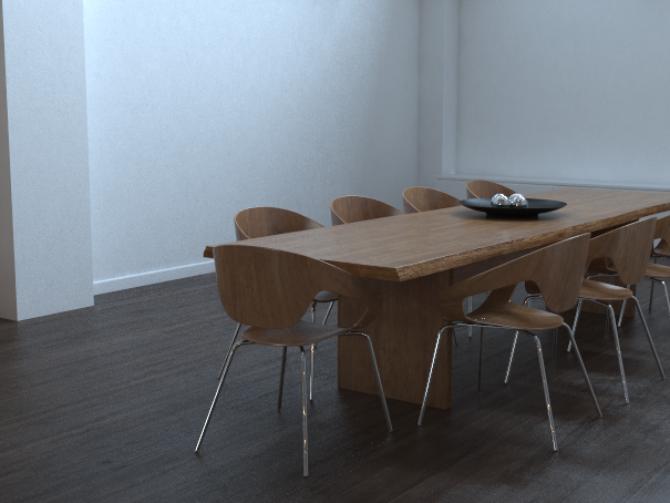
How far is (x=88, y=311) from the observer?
6.47 m

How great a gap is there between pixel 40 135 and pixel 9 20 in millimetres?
717

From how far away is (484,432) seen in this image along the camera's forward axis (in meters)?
4.06

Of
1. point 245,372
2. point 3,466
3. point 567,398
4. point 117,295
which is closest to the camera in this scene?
point 3,466

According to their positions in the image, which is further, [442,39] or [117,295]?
[442,39]

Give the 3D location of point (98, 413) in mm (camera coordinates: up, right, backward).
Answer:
(-711, -1038, -4337)

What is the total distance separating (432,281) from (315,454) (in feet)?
3.21

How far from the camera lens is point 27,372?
500cm

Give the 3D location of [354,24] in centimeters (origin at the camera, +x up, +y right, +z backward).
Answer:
(214, 19, -927)

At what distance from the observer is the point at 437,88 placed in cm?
1014

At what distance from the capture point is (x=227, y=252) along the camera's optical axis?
12.1ft

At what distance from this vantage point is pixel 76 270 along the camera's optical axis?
21.4ft

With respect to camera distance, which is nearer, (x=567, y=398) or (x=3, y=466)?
(x=3, y=466)

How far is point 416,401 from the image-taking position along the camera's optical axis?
4460mm

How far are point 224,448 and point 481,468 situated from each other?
101 centimetres

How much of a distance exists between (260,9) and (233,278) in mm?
4972

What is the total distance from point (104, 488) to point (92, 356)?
6.28ft

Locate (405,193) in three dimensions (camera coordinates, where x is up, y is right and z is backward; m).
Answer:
(0.36, 0.44, -6.09)

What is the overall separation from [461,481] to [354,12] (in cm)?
650

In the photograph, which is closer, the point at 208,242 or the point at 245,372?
the point at 245,372

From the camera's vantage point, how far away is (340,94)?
9.19m

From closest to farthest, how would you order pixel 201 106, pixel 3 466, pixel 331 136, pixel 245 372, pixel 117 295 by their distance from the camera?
pixel 3 466 < pixel 245 372 < pixel 117 295 < pixel 201 106 < pixel 331 136

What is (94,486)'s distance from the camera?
3510 mm
